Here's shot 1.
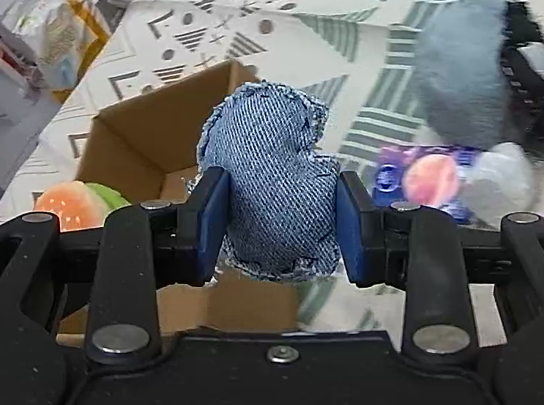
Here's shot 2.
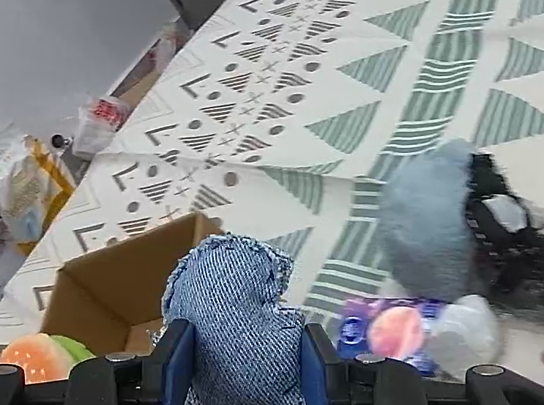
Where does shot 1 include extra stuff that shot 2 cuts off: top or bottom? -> bottom
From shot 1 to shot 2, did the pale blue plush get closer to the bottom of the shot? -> yes
